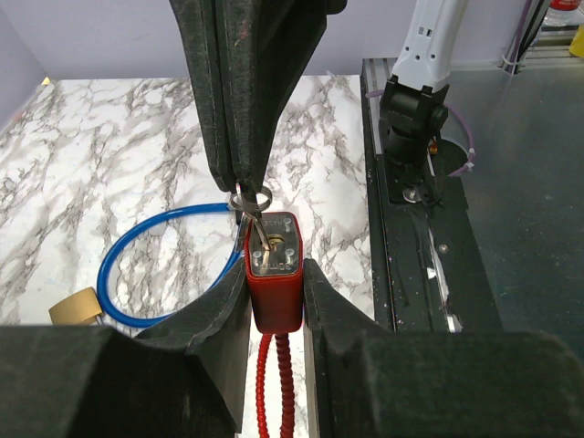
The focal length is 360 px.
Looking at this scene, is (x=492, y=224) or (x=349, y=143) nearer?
(x=492, y=224)

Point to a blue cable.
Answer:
(115, 250)

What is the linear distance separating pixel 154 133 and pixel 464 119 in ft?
1.896

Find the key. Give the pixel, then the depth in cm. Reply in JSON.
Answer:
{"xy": [263, 235], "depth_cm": 11.9}

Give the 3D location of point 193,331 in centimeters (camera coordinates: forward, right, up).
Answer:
(7.6, -2.1, -2.3)

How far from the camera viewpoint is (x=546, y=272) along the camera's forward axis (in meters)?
0.459

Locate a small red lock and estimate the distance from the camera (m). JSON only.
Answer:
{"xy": [276, 297], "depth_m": 0.118}

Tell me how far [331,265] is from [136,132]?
1.535 feet

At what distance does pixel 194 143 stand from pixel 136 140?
11.7 cm

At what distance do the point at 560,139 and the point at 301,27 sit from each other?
2.180 ft

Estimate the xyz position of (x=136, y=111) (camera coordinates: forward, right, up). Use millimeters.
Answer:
(726, -323, 228)

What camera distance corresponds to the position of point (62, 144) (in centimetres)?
67.6

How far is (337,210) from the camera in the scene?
1.779 feet

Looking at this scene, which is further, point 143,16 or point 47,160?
point 143,16

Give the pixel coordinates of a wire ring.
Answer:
(251, 194)

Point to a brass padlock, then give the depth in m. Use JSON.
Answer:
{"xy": [73, 308], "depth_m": 0.449}

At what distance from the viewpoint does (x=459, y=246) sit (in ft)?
1.604

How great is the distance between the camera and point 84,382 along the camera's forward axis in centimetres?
3.3

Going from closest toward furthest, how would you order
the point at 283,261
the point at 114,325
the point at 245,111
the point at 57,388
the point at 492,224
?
the point at 57,388 → the point at 245,111 → the point at 283,261 → the point at 114,325 → the point at 492,224

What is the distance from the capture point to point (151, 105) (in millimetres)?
737

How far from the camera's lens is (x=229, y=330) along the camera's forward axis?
0.089 meters

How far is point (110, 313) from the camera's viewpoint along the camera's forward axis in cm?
45.0
